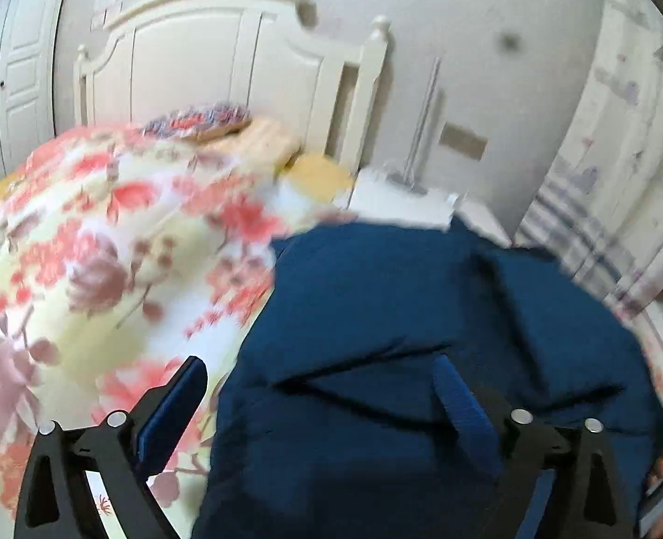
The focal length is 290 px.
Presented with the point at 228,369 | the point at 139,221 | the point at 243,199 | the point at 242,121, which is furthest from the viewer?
the point at 242,121

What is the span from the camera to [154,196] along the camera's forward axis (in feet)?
0.78

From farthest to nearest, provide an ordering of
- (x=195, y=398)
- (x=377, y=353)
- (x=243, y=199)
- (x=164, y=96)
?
(x=164, y=96), (x=243, y=199), (x=377, y=353), (x=195, y=398)

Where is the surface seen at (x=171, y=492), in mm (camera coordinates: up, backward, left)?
(-121, -102, 87)

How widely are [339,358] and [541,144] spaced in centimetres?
118.0

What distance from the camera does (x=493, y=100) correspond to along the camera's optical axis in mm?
776

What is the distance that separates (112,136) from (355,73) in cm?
78.7

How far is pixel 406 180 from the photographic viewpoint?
3.070 ft

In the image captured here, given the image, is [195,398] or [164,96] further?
[164,96]

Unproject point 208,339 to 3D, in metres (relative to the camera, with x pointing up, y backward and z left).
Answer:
(-0.050, -0.187, 0.088)

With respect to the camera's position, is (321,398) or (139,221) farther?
(139,221)

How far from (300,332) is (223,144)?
0.71 metres

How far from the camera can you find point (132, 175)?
24.2cm

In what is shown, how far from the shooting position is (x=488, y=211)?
96.0cm

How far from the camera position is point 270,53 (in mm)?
779

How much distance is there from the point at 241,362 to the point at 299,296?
0.06m

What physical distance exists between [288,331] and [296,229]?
0.18m

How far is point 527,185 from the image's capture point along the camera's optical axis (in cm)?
92.3

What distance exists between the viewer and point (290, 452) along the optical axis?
124 mm

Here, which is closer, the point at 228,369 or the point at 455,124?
the point at 228,369

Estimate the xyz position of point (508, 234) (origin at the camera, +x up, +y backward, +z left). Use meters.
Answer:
(0.157, -1.054, -0.761)

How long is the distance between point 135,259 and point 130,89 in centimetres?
131.0

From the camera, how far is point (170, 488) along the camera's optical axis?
0.340 ft
